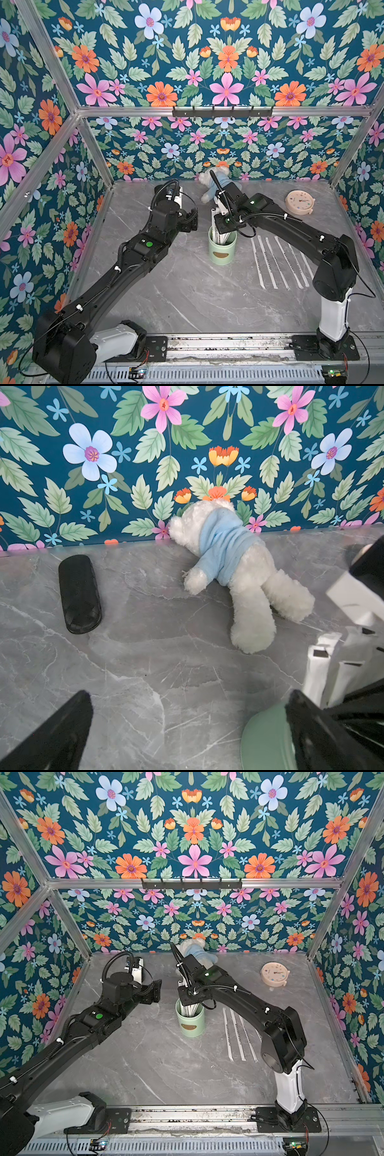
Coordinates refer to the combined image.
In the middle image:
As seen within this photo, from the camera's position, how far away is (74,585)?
390 millimetres

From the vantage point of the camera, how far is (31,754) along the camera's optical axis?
6.2 cm

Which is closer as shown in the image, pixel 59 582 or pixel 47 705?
pixel 47 705

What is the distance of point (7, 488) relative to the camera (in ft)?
1.292

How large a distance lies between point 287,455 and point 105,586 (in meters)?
0.456

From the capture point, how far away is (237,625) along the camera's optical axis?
356 millimetres

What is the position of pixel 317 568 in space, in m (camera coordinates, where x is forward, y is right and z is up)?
(0.519, 0.305, 0.021)

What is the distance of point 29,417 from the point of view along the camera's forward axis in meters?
0.332

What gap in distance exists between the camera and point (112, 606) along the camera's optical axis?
410mm

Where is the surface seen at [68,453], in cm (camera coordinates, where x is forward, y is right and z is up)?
(37.6, -21.5, 20.3)

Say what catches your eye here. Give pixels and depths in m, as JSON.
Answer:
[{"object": "plush bear", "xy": [228, 559], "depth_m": 0.379}]

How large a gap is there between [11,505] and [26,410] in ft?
0.558

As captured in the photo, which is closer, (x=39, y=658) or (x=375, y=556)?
(x=375, y=556)

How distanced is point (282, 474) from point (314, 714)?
50.4 cm

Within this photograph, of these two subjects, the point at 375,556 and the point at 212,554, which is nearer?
the point at 375,556

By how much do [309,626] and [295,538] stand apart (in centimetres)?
25.5

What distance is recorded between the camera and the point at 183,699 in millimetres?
323

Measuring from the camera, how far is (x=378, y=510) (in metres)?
0.608
